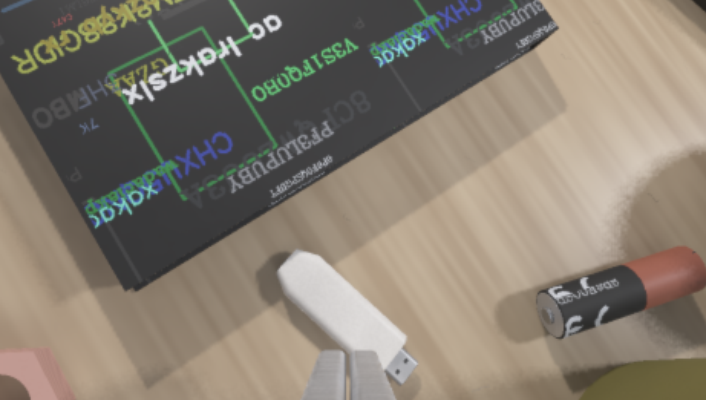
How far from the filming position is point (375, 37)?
170 millimetres

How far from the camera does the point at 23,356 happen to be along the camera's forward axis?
144 millimetres

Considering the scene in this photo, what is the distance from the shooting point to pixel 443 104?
0.189m

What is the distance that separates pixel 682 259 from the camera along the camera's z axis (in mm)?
182

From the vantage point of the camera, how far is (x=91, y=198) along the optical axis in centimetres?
14.8

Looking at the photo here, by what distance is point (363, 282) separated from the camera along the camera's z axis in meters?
0.176

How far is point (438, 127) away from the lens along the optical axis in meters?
0.188
